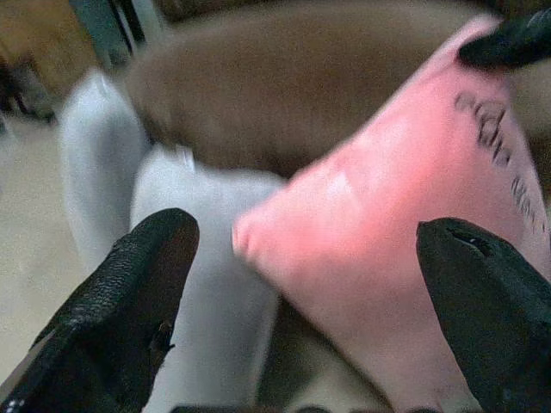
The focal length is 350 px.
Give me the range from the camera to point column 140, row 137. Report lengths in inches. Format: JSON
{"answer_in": 19.5}
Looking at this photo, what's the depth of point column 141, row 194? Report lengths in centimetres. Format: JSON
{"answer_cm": 42.7}
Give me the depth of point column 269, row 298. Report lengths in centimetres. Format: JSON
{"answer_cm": 35.9}
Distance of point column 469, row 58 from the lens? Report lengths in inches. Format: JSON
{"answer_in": 11.0}
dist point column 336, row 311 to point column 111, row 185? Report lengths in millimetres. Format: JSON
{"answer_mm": 374}
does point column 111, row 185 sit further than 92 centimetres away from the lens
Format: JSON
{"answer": false}
